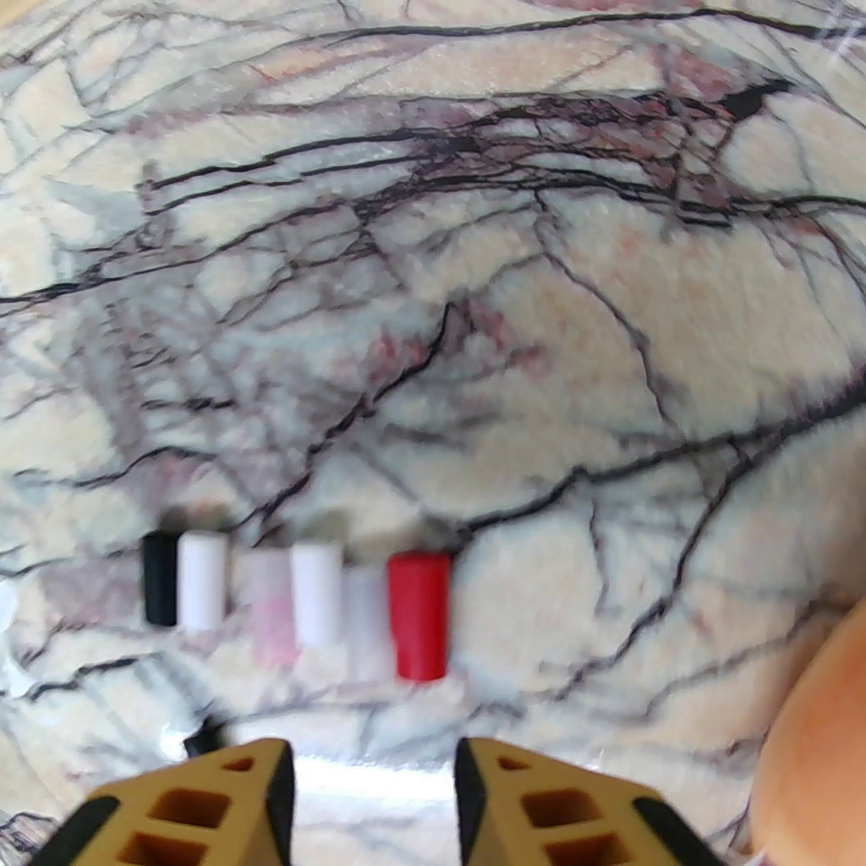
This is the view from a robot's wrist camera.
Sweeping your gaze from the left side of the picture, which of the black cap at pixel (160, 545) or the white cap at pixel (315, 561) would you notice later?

The white cap.

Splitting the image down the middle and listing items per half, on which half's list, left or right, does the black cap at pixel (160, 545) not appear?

Right.

